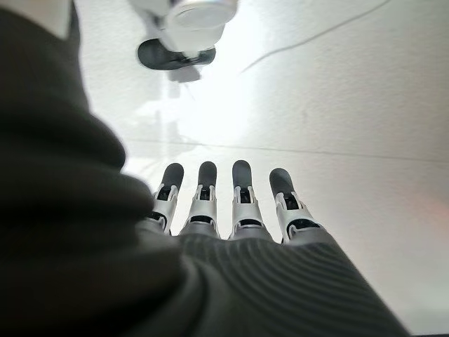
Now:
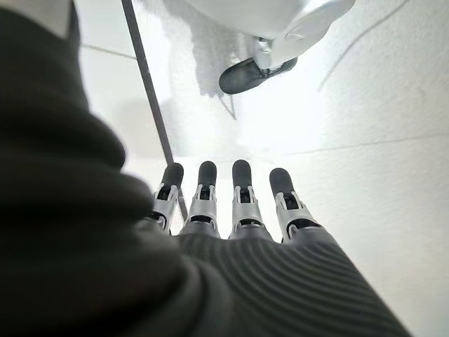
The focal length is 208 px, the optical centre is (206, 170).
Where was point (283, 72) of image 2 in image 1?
[202, 64]
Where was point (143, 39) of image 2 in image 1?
out of view
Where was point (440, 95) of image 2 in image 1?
[317, 120]
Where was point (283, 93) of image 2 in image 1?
[199, 83]
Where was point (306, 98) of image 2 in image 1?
[218, 95]
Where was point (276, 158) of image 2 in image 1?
[185, 145]
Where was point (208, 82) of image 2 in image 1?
[126, 49]
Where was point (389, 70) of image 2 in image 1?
[285, 89]
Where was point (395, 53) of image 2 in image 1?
[292, 76]
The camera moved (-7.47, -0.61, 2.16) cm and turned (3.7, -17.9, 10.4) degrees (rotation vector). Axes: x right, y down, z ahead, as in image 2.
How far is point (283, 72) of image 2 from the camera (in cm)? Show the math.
Match in image 1: (202, 64)
Lens distortion: small
Corrected for the turn = (202, 64) rotated by (-3.7, 17.9, -10.4) degrees = (249, 74)
Disparity in x = 249 - 283 = -34 px
Pixels from centre = 249 - 206 = 43 px
Depth = (focal length × move right - pixels from centre × move ahead) / disparity = (208 × (-7.47) - 43 × 2.16) / (-34) = (-1553.76 - 92.88) / (-34) = -1646.64 / (-34) = 48.4 cm
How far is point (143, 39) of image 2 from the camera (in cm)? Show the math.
Match in image 1: out of view, so can't triangulate
Depth ≈ 51.6 cm
